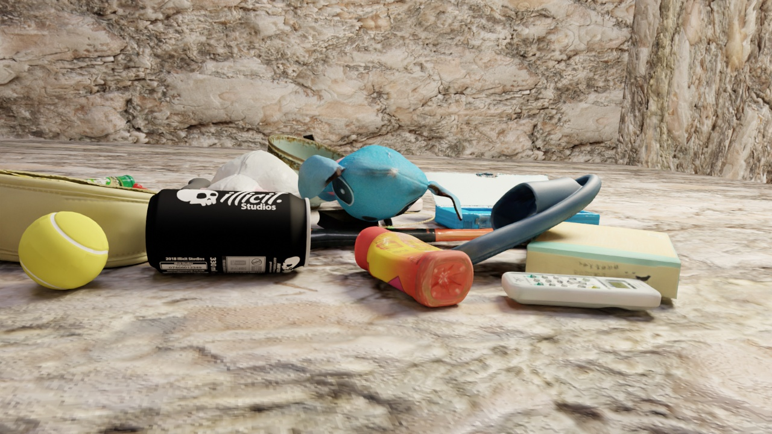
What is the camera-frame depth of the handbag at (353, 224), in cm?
79.3
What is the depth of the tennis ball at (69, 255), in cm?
46.2
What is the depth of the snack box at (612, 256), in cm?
62.6
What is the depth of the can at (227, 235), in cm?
53.8
